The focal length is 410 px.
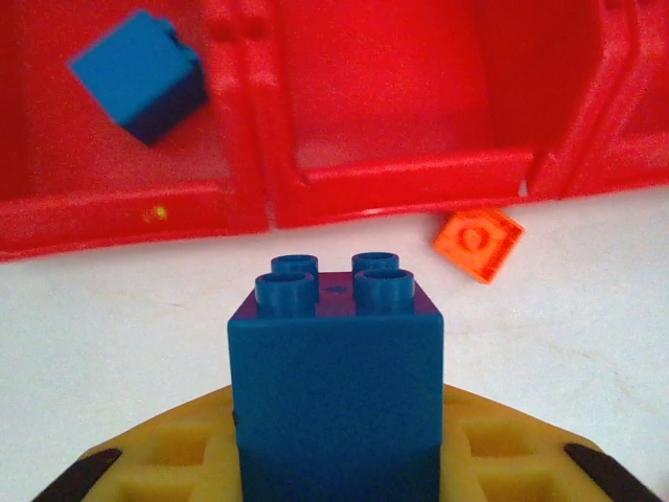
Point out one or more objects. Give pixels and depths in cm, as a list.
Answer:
- red tray (397,172): 15.7 cm
- table (125,313): 19.1 cm
- small orange brick (479,244): 19.2 cm
- divider (261,126): 13.1 cm

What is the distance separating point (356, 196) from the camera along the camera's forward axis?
162 millimetres

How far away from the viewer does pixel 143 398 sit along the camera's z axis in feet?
0.624

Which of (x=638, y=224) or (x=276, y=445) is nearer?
(x=276, y=445)

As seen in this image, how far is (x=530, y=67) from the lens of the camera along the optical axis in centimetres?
16.6

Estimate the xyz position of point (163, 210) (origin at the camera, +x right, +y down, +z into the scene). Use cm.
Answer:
(-6.5, -1.5, 15.4)

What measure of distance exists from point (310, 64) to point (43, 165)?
13.4 centimetres

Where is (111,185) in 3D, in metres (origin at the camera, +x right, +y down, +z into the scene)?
(-0.104, -0.030, 0.190)

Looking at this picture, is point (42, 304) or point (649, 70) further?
point (42, 304)

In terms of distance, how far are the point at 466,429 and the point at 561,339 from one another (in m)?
0.162

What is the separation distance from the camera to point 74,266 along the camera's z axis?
19.1cm

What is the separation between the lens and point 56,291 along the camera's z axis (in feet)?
0.624

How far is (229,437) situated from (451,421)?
0.124 feet

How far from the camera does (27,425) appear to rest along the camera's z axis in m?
0.187

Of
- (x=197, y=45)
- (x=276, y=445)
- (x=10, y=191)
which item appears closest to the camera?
(x=276, y=445)

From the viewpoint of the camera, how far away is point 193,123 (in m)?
0.192

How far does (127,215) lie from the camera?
0.505 ft
